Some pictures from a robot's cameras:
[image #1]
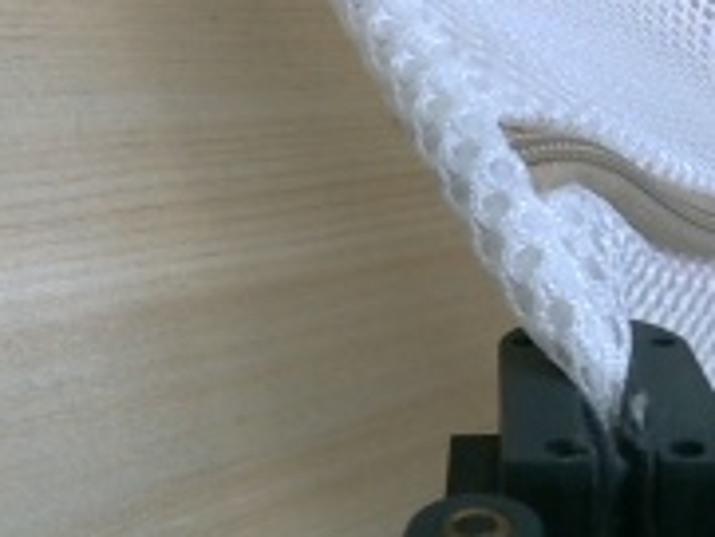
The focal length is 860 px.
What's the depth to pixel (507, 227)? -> 9.8 cm or so.
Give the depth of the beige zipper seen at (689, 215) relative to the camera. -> It's roughly 17.4 cm from the lens.
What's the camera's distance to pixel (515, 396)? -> 8.9 cm or so.
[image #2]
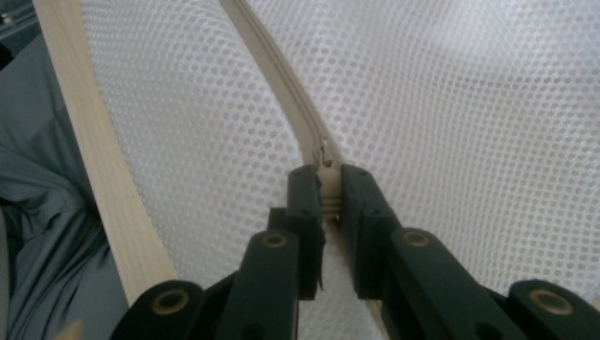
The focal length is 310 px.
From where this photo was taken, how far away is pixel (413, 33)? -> Depth: 16.2 cm.
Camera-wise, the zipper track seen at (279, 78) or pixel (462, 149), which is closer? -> The nearer one is the zipper track seen at (279, 78).
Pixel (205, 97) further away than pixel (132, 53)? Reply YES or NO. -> NO
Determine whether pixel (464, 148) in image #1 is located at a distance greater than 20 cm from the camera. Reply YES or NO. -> NO
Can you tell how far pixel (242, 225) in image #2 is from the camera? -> Pixel (242, 225) in image #2 sits about 9.8 cm away.
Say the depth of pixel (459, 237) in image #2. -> The depth is 14.1 cm.
